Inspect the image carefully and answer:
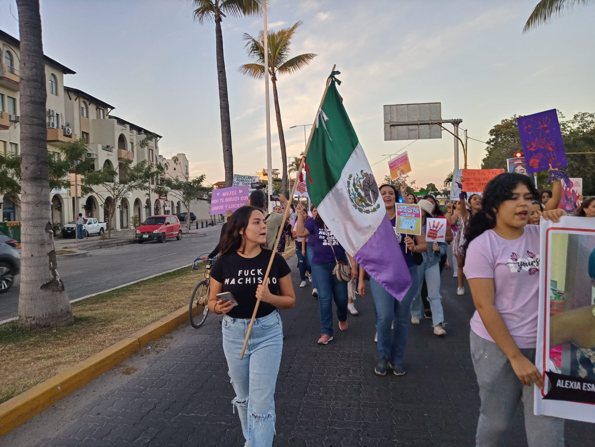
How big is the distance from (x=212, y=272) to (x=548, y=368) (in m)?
1.98

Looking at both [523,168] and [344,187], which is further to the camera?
[523,168]

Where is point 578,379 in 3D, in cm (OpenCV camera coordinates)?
(134, 75, 199)

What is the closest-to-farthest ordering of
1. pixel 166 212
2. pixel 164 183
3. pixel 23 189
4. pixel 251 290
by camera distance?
pixel 251 290 < pixel 23 189 < pixel 164 183 < pixel 166 212

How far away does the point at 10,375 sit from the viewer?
4273 mm

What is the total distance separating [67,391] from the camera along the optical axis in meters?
4.12

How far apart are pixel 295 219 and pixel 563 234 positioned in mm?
10244

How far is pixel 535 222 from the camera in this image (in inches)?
134

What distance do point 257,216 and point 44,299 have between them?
173 inches

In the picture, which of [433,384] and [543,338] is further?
[433,384]

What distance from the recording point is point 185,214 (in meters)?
59.6

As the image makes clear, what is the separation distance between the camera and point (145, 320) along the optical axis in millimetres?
6355

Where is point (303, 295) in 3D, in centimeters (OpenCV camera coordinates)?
(12, 153, 887)

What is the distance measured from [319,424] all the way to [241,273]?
1.54m

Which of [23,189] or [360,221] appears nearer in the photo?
[360,221]

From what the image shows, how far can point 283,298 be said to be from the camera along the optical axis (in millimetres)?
2787

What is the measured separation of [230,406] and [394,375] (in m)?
1.76

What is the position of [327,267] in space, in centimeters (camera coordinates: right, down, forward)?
(40, 60, 562)

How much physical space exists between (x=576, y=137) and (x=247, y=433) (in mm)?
38514

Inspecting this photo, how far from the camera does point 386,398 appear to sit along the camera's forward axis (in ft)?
12.6

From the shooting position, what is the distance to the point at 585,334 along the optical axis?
199cm

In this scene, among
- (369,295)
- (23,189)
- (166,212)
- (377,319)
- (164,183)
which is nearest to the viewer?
(377,319)

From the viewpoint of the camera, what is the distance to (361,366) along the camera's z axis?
4.67 m
